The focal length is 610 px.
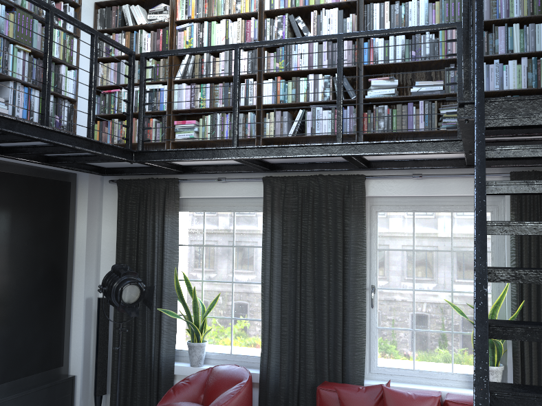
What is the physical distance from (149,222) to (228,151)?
4.99 ft

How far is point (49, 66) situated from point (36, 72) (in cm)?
93

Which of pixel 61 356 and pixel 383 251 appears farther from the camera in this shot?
pixel 61 356

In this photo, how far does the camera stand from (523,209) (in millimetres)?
4799

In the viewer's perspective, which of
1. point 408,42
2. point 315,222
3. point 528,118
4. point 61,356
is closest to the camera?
point 528,118

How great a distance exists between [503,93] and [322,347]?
2568mm

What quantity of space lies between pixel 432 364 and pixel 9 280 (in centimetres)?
365

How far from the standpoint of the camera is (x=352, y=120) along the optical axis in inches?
202

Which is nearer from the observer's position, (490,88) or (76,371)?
(490,88)

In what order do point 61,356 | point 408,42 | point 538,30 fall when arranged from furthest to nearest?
1. point 61,356
2. point 408,42
3. point 538,30

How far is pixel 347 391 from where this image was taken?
4.76 metres

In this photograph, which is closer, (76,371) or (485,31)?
(485,31)

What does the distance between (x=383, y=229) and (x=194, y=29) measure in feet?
8.38

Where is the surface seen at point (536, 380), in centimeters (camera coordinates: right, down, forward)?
(205, 137, 473)

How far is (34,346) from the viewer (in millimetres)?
5420

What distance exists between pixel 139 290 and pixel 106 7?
2878 millimetres

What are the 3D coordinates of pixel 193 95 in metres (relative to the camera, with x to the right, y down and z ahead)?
(-0.72, -1.00, 5.65)

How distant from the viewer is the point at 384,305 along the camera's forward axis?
5.36m

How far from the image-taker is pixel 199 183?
19.2 ft

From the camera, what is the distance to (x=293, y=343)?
17.6 feet

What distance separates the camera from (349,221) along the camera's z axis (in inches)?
208

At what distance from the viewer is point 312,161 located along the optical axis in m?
5.37

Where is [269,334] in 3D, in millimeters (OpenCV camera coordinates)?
(-10, 1168, 5406)
